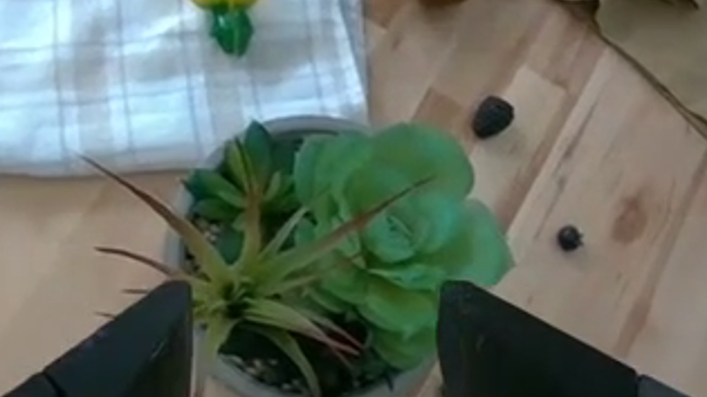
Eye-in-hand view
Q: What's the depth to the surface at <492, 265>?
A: 29.8 centimeters.
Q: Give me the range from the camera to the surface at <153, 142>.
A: Depth: 41.3 centimeters.
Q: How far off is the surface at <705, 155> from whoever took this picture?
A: The camera is 50.9 centimeters from the surface at <705, 155>.
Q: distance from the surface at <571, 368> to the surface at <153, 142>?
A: roughly 36.4 centimeters
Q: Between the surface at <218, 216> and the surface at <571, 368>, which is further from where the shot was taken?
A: Probably the surface at <218, 216>.
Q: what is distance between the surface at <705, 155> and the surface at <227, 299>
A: I'd say 37.4 centimeters.
